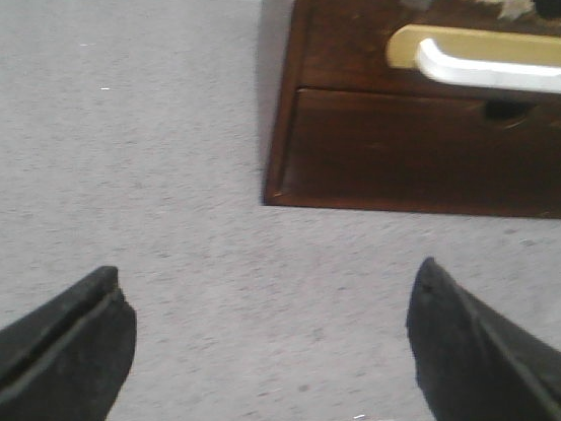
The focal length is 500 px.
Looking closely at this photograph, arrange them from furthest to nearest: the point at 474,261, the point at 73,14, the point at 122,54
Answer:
the point at 73,14 → the point at 122,54 → the point at 474,261

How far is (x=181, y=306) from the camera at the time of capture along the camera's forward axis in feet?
1.132

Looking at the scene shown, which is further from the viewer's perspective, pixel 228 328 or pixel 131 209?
pixel 131 209

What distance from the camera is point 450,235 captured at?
426mm

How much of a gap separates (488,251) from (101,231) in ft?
1.023

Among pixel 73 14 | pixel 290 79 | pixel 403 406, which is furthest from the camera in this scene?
pixel 73 14

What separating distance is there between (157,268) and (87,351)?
28.2 centimetres

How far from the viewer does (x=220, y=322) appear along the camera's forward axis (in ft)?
1.118

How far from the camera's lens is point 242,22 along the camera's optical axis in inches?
27.18

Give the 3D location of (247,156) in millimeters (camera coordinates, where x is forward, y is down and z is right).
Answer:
(471, -51, -32)

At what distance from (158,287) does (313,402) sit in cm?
13.0

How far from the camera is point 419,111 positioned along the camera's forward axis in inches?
14.34

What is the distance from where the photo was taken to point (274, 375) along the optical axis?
0.321 metres

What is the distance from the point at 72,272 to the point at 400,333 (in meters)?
0.233

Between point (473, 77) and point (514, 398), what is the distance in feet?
0.900

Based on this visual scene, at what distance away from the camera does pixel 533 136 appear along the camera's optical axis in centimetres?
38.7

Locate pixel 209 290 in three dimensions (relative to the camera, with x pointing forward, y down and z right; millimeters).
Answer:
(357, 57, -51)

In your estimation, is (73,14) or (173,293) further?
(73,14)

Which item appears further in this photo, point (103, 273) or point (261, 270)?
point (261, 270)

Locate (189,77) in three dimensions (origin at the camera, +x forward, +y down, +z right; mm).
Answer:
(564, -152, -105)

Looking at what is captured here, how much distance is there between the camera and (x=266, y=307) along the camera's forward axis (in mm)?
353

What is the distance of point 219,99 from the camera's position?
53.8 cm

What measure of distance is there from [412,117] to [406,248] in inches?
4.27
